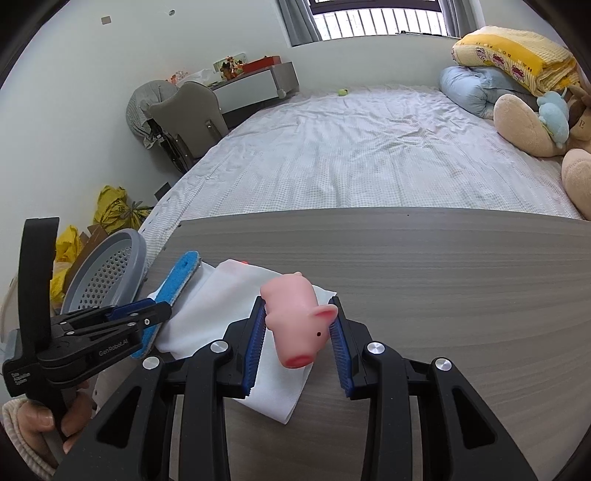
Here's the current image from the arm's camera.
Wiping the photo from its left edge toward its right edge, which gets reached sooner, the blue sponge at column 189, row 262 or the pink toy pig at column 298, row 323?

The blue sponge

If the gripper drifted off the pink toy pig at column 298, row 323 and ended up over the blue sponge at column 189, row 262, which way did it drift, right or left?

Left

